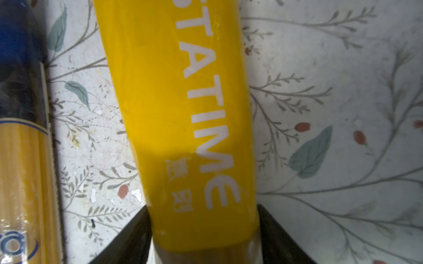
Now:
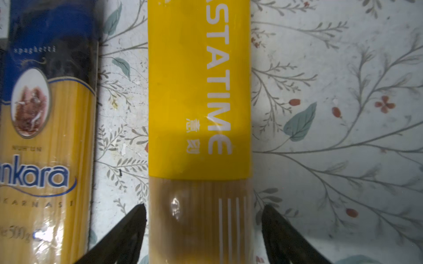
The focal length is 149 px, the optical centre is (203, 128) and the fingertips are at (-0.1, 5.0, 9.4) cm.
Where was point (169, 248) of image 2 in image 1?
out of view
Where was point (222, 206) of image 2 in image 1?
out of view
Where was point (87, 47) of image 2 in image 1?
[25, 75]
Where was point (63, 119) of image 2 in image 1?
[8, 173]
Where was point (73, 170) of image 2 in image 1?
[32, 232]
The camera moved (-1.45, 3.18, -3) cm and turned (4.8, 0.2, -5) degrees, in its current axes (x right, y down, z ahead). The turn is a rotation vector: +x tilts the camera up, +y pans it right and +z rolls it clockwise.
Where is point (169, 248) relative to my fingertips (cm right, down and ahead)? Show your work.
Match in image 1: out of view, so can't triangulate
Estimated depth ≈ 9.3 cm
Right of the camera ≈ -2.1 cm
Down from the camera ≈ 7.1 cm
From the fingertips = (right, down, depth) − fingertips = (-2.1, 7.1, 9.3) − (-0.1, 5.0, 9.4) = (-2.0, 2.1, -0.1) cm
Between the fingers? maybe
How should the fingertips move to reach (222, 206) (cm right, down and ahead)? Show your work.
Match in image 1: out of view, so can't triangulate
Estimated depth ≈ 9.3 cm
Right of the camera ≈ 1.2 cm
Down from the camera ≈ 4.6 cm
From the fingertips = (right, down, depth) − fingertips = (1.2, 4.6, 9.3) − (-0.1, 5.0, 9.4) = (1.3, -0.4, -0.1) cm
Between the fingers? yes
